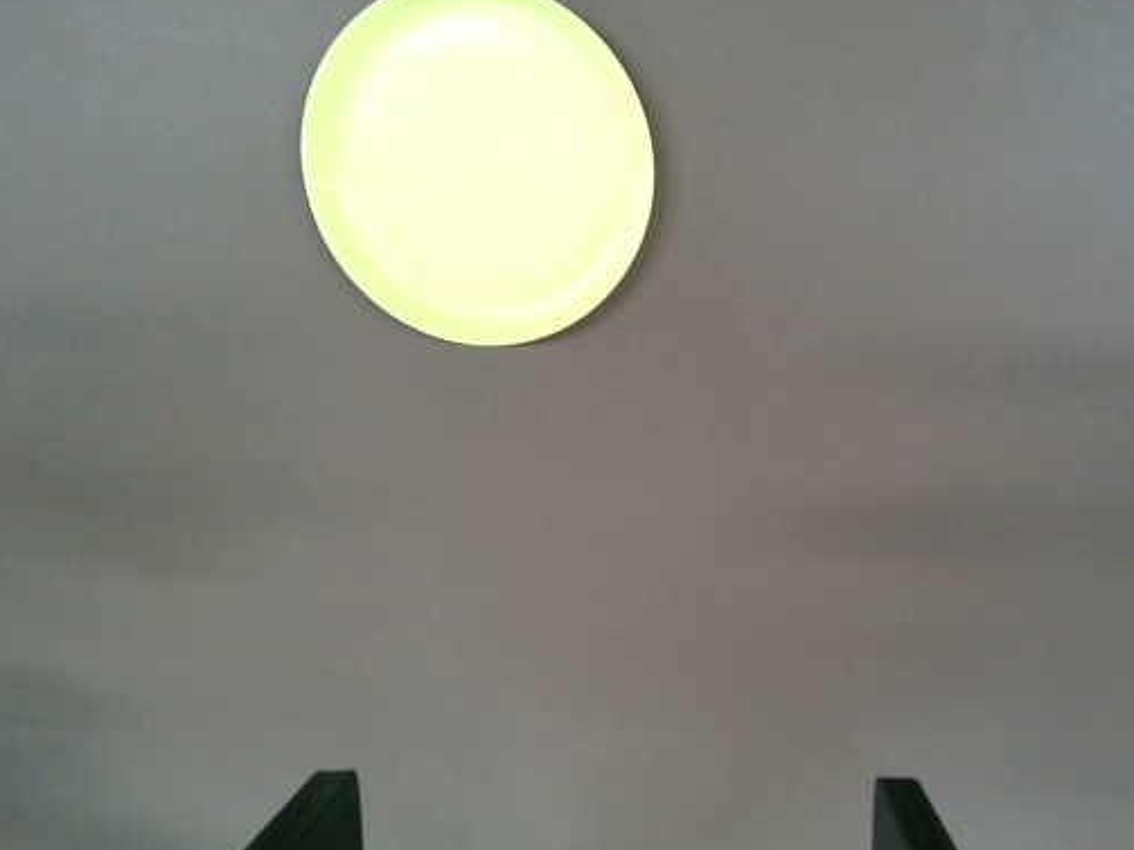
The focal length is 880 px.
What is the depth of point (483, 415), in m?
0.526
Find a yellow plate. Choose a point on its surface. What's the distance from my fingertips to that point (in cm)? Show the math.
Where the fingertips would meet: pixel (626, 799), depth ≈ 16.4 cm
Yellow plate: pixel (479, 158), depth ≈ 47.0 cm
Ahead = object depth − fingertip depth = 47.0 − 16.4 = 30.6 cm
Right of the fingertips ≈ -10.0 cm
Down from the fingertips ≈ -23.4 cm
Distance = √(ahead² + right² + down²) = √(30.6² + (-10.0)² + (-23.4)²) = 39.8 cm
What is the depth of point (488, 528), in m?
0.552
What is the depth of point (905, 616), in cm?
57.5
